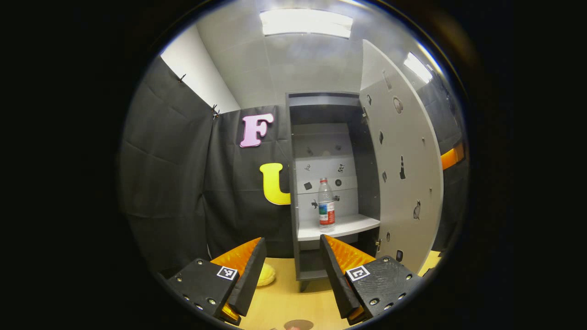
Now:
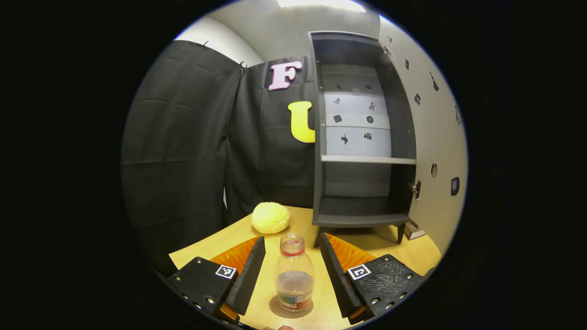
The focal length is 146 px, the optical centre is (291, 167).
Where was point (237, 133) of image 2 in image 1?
[212, 190]
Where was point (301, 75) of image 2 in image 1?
[272, 131]
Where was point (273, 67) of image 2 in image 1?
[245, 118]
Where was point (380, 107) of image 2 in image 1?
[349, 167]
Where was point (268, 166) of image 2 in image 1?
[246, 225]
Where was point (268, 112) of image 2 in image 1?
[240, 172]
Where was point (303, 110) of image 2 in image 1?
[274, 173]
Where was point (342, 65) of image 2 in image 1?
[314, 125]
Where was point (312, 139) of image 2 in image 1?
[286, 201]
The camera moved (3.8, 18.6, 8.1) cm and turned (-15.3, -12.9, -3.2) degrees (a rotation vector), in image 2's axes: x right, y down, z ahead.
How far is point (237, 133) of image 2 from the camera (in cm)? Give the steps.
Match in image 1: (212, 190)
Lens distortion: too large to triangulate
Depth ≈ 100.9 cm
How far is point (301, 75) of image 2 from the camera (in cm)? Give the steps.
Match in image 1: (272, 131)
Lens distortion: too large to triangulate
Depth ≈ 87.5 cm
